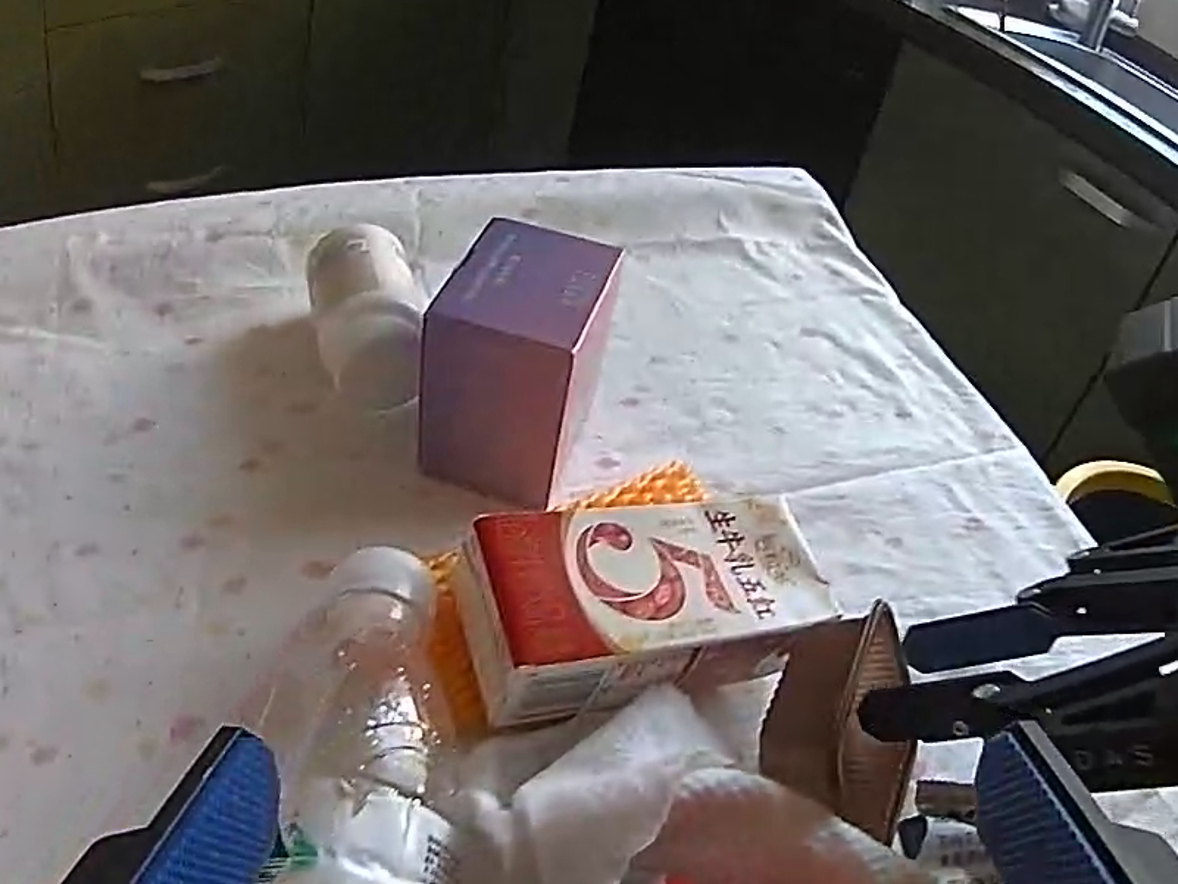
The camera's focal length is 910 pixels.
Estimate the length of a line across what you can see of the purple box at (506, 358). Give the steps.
Actual size ≈ 10.2 cm
Edge pixels: (471, 487), (543, 229)
Apparent size = √((543 − 471)² + (487 − 229)²) = 268 px
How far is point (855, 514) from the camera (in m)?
0.382
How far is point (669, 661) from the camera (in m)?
0.261
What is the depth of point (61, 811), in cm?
22.2
